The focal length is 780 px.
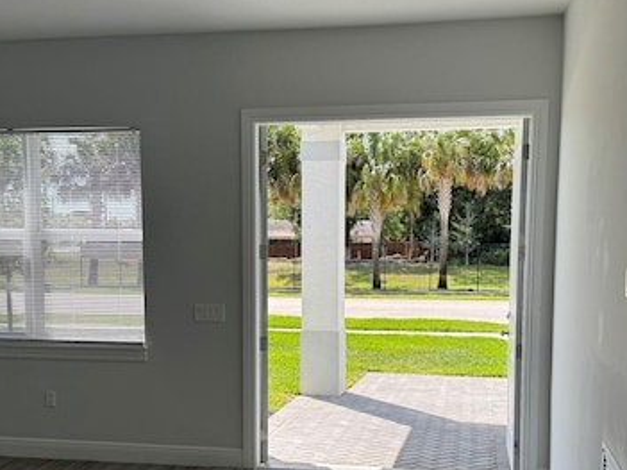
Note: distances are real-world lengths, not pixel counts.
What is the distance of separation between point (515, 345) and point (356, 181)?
8.13 metres

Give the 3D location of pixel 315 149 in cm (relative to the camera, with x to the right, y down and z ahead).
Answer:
(2, -79, 735)

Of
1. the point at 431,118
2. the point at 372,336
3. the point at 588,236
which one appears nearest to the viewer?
the point at 588,236

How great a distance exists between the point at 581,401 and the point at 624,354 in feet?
3.20

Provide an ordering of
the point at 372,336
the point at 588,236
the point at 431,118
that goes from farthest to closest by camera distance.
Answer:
the point at 372,336
the point at 431,118
the point at 588,236

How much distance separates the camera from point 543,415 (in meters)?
4.50

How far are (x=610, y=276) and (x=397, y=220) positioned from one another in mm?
10389

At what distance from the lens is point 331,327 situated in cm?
749

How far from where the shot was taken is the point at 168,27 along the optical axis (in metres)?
4.76

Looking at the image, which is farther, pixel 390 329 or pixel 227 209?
pixel 390 329

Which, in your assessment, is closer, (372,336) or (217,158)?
(217,158)

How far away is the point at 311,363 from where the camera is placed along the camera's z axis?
7.47 metres

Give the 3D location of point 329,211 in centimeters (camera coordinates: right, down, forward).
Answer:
(15, -21, 741)

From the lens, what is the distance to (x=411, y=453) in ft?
17.4

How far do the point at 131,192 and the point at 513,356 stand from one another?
262cm

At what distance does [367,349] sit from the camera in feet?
33.4

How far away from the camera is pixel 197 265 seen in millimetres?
4910

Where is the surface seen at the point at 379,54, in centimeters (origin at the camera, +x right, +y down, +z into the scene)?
(39, -105, 468)

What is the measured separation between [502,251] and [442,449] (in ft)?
26.3

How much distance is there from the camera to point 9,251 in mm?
5199

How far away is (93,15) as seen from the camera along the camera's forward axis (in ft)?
14.7

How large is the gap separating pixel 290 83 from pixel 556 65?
155cm
